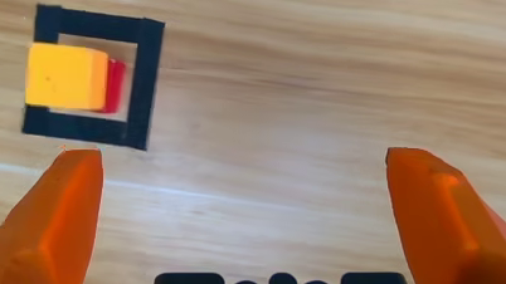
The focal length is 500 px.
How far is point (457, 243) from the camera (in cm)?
10.6
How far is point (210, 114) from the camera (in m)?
0.391
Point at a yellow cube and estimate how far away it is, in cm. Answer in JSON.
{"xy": [66, 74], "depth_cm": 31.0}
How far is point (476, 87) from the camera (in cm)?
38.7
